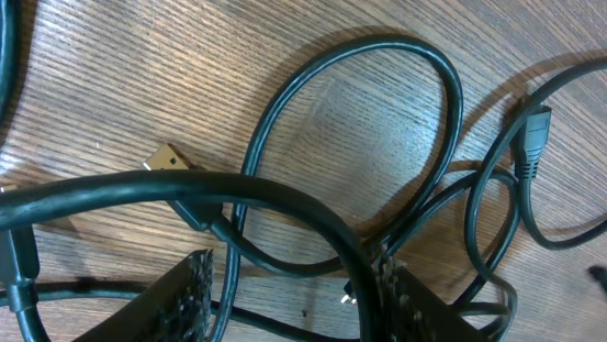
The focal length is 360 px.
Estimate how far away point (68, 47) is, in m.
0.107
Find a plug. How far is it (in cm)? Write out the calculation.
Pixel: (529, 143)
Edges: (514, 136), (543, 146)
Size in pixels = sqrt((543 - 514)^2 + (146 - 136)^2) = 31 px
Actual size: about 1.6 cm
Depth = focal length * actual size / size in pixels = 360 * 1.6 / 31 = 18.6 cm
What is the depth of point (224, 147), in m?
0.136
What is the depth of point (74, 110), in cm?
11.5
